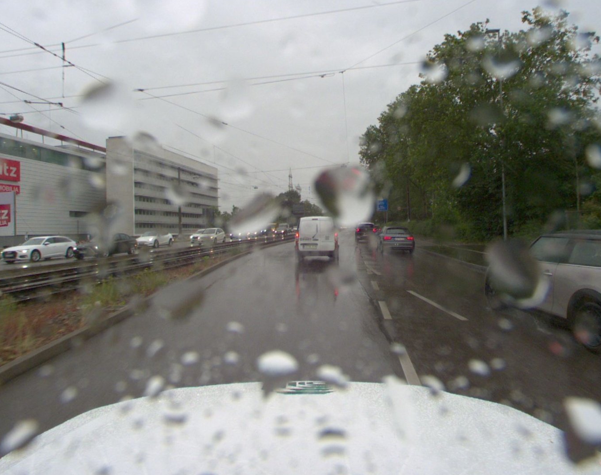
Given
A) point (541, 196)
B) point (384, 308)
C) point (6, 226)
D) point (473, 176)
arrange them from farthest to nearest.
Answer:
point (6, 226) > point (473, 176) > point (541, 196) > point (384, 308)

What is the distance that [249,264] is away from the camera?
16199 mm

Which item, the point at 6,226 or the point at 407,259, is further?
the point at 6,226

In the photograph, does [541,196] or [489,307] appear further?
[541,196]

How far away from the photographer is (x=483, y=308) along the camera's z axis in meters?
7.75

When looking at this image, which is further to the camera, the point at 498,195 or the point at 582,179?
the point at 498,195

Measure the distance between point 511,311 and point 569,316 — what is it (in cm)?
134

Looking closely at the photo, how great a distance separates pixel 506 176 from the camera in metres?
22.1

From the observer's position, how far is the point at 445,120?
25.3 m

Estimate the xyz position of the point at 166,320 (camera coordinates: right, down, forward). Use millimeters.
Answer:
(-2123, 1283, 6887)

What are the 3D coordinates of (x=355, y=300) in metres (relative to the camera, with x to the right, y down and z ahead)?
(1.09, 1.21, 8.61)

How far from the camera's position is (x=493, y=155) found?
21933 mm

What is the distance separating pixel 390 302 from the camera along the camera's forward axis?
27.8 feet

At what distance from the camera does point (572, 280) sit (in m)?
5.49

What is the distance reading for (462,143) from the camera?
2757 cm

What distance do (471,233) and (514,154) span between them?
8184 millimetres

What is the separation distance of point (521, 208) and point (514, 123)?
197 inches

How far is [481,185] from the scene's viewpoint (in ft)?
82.9

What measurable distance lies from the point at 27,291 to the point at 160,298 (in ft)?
19.3

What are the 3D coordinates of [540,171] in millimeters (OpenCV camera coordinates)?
(11465, -3158, 20726)

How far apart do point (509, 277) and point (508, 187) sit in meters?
20.2

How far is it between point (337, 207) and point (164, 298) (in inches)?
349

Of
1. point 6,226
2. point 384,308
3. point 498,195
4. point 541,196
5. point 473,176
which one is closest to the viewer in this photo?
point 384,308
